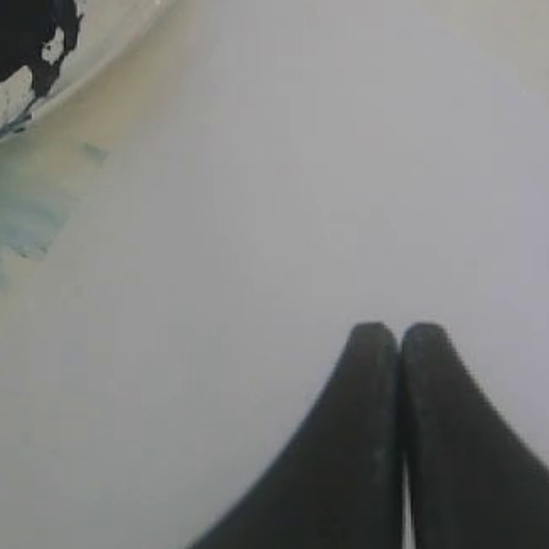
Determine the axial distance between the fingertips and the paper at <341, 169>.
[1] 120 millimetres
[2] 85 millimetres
1

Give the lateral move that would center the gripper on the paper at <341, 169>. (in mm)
Left: 12 millimetres

